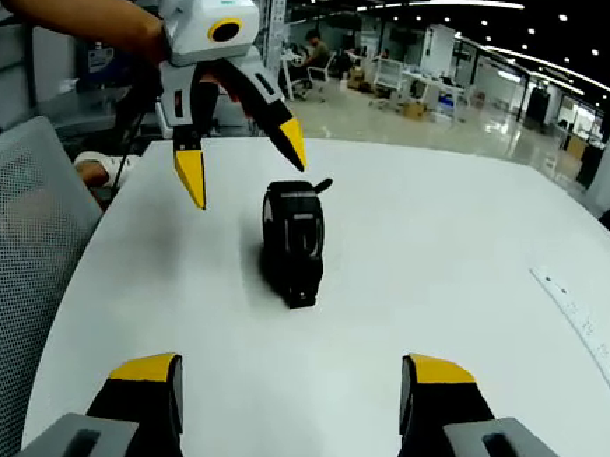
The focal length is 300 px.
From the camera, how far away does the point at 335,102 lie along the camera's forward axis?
4.137 m

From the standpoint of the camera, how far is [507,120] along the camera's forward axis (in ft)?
14.005

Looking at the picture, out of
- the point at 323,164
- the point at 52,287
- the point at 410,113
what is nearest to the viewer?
the point at 52,287

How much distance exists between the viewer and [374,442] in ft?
0.539

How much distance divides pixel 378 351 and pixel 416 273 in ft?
0.389

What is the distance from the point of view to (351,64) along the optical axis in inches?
190.27

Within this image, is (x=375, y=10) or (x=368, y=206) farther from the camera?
(x=375, y=10)

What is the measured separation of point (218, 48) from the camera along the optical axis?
0.689 feet

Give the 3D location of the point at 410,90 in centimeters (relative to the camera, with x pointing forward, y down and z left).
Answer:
(432.3, -227.8, -178.1)

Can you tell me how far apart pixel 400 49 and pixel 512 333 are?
6.196m

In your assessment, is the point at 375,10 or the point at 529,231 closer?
the point at 529,231

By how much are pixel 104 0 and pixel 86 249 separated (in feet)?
0.914

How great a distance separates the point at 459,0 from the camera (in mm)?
3480

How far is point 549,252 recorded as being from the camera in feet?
1.259

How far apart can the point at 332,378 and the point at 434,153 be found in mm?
639

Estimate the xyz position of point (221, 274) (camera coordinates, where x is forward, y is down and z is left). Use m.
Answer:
(0.279, 0.046, 0.081)

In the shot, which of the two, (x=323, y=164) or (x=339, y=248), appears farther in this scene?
(x=323, y=164)

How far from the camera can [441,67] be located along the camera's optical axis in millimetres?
4691

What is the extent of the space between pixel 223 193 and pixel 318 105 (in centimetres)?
395.4

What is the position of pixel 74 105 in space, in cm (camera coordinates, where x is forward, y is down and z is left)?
(90.0, -51.3, 98.2)

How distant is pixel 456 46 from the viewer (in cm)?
449.3

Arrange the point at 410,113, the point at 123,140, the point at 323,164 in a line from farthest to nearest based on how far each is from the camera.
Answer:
1. the point at 410,113
2. the point at 123,140
3. the point at 323,164

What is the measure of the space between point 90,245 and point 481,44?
6634 mm
